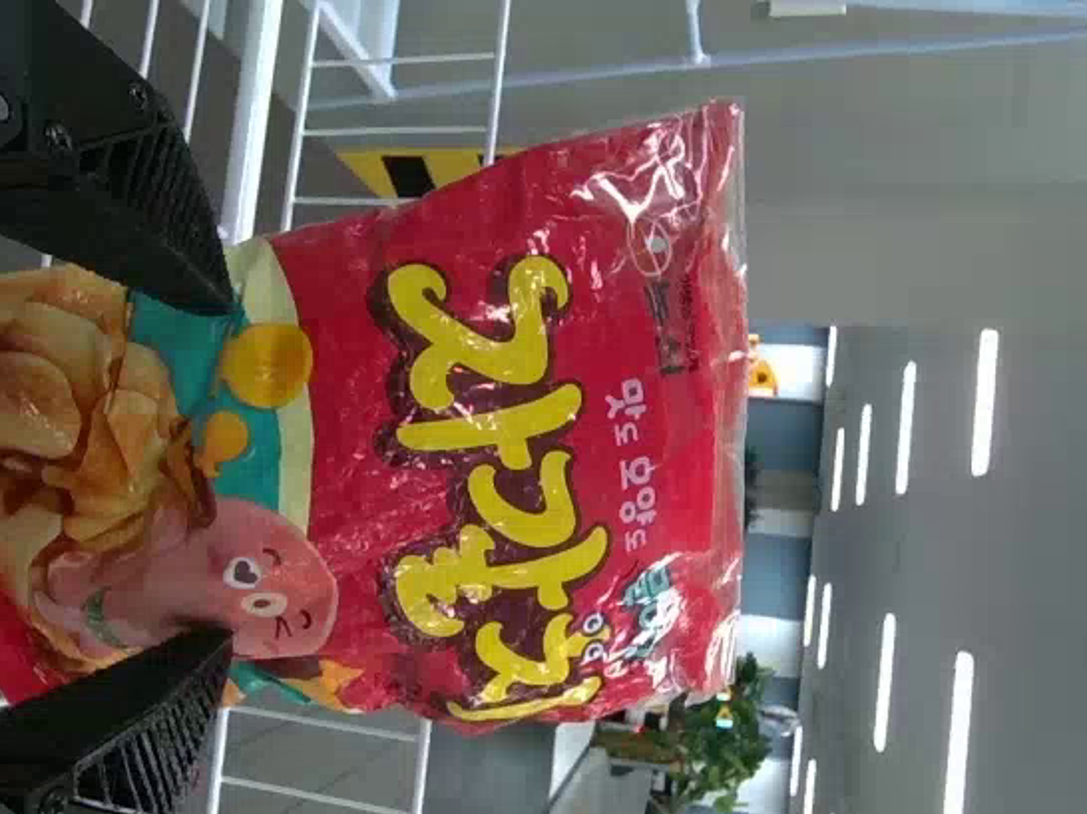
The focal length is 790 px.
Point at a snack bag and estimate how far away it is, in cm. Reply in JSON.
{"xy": [438, 468], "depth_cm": 17.9}
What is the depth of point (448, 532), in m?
0.182
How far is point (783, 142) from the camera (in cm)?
125.6
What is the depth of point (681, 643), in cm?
21.6
